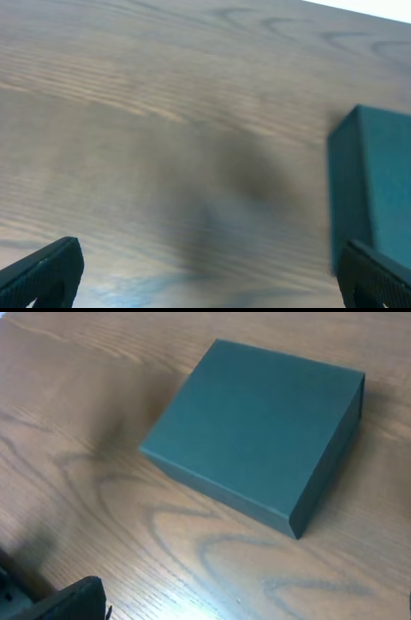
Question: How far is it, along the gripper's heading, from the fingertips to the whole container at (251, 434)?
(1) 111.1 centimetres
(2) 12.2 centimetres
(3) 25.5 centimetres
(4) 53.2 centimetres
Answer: 3

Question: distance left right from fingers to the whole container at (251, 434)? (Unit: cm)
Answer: Left by 0.3 centimetres

